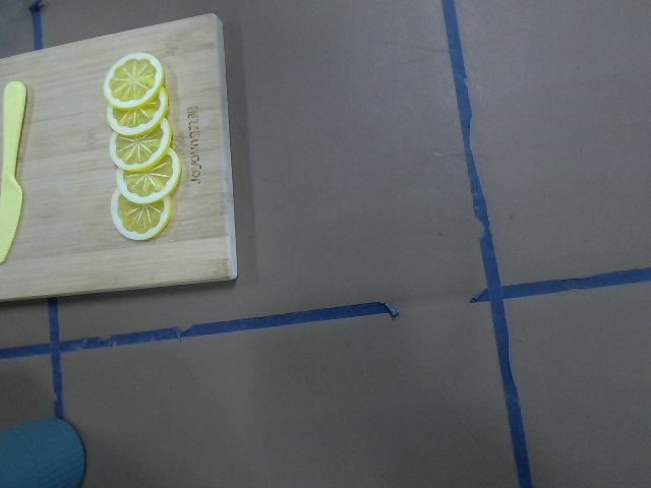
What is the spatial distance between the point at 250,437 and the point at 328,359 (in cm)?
9.4

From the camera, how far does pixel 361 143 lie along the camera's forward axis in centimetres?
40.1

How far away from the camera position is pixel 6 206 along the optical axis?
443mm

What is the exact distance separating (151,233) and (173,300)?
0.206 feet

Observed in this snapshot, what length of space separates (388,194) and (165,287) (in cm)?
21.4

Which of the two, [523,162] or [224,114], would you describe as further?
[224,114]

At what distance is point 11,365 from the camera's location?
0.447 m

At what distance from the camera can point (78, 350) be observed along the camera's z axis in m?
0.435

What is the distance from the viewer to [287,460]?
38.7 centimetres

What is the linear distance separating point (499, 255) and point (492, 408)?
0.385 feet

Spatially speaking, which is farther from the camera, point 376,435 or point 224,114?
point 224,114

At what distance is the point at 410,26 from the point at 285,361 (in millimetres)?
304

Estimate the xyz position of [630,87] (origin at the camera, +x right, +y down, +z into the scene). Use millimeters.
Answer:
(236, -120, 364)

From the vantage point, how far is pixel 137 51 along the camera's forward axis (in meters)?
0.436

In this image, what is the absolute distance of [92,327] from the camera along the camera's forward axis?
0.434 meters

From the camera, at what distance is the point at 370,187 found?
15.58 inches

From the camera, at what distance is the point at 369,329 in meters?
0.384

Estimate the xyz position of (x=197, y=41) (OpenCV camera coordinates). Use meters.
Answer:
(-0.117, -0.182, 0.425)

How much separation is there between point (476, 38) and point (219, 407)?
1.245 feet

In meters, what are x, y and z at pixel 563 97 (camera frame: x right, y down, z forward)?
(0.187, -0.116, 0.373)
